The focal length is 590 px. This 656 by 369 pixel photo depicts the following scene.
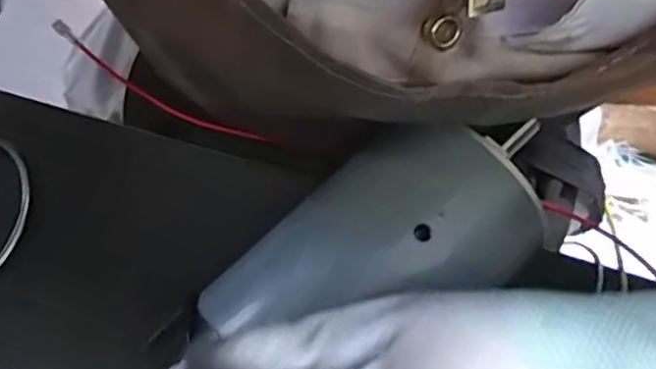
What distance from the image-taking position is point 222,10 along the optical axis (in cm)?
16.9

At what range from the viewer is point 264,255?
9.76 inches

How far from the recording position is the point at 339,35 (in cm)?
18.7

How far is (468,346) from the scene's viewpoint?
0.161 m

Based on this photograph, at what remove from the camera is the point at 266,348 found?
17.0 centimetres

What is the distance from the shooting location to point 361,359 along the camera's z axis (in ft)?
0.556

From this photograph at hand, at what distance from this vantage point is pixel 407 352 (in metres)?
0.160

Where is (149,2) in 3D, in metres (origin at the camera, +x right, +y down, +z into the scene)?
(-0.061, -0.062, 0.190)

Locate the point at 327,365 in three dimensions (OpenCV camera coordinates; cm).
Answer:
(-0.1, 5.0, 17.0)

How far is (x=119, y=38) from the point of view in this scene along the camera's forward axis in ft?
1.252

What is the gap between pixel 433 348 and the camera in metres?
0.160

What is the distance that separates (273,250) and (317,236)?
0.020 metres

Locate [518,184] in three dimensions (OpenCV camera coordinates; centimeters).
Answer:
(7.2, -0.1, 24.5)
